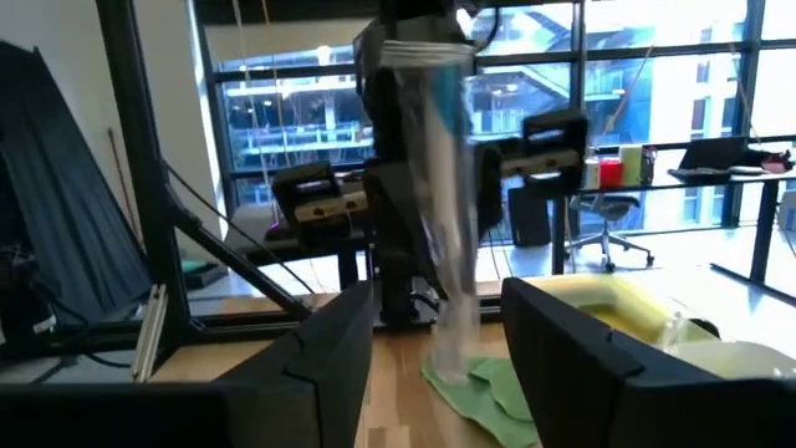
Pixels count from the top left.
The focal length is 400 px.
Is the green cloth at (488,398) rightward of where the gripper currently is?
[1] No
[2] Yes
2
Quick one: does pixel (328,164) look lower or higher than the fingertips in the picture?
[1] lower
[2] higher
2
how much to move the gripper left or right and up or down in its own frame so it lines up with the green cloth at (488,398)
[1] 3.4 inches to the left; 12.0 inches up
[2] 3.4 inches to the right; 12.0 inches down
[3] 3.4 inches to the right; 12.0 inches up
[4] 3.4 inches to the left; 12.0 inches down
2
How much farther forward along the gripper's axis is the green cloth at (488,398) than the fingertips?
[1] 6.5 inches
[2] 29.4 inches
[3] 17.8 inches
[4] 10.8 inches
4
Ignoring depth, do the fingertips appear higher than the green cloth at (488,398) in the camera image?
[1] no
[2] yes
2
